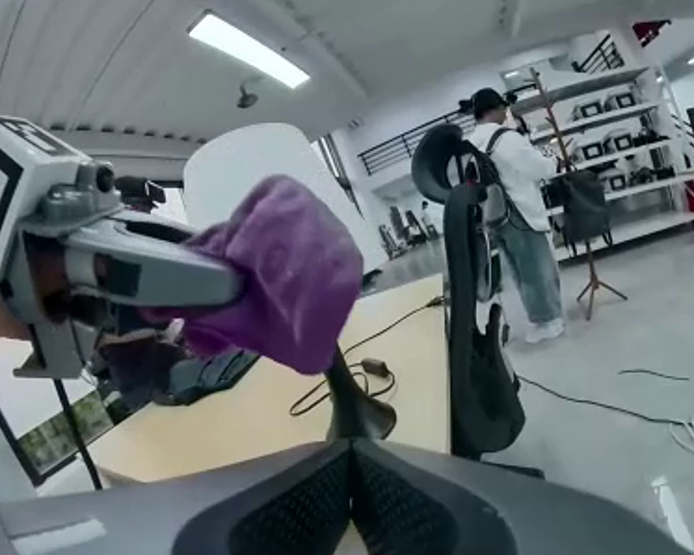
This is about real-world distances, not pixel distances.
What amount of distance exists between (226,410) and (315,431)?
294 millimetres

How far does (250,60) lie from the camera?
5.533 ft

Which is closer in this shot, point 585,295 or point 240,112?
point 585,295

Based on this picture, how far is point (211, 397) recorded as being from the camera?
657 mm

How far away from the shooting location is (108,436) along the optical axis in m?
0.59

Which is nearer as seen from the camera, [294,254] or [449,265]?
[294,254]

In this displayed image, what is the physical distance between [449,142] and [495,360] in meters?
0.53

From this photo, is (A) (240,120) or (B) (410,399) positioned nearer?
(B) (410,399)

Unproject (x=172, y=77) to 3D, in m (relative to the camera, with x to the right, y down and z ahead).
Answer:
(-1.435, -1.676, 1.863)

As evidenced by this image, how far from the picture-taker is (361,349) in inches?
24.11

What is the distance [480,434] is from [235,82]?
124.52 inches

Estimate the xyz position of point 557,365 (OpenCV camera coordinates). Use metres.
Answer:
(1.166, 0.472, 1.287)

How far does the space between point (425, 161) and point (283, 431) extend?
0.56 meters

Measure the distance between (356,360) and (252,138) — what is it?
0.46 meters

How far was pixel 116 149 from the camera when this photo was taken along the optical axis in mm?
2060

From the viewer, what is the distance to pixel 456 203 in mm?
453

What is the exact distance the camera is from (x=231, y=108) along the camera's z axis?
8.874 ft

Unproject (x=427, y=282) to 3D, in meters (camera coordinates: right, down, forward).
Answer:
(0.299, 0.015, 1.026)

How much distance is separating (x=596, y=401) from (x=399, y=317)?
3.550 feet

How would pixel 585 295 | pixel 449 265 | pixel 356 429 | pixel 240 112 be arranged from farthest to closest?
pixel 240 112 > pixel 585 295 > pixel 449 265 > pixel 356 429

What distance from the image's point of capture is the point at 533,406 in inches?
43.53

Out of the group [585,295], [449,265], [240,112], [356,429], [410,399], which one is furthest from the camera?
[240,112]

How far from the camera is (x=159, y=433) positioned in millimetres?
531
